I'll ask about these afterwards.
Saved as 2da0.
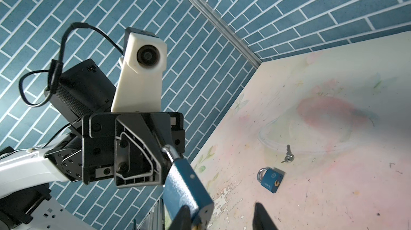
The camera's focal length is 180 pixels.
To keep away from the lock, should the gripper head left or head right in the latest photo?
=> Left
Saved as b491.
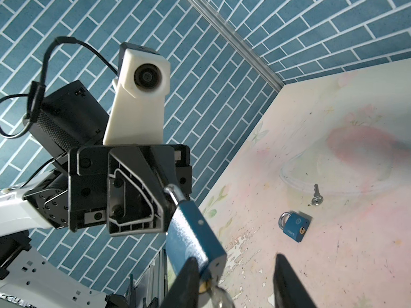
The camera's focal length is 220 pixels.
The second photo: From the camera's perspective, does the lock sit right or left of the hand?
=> Right
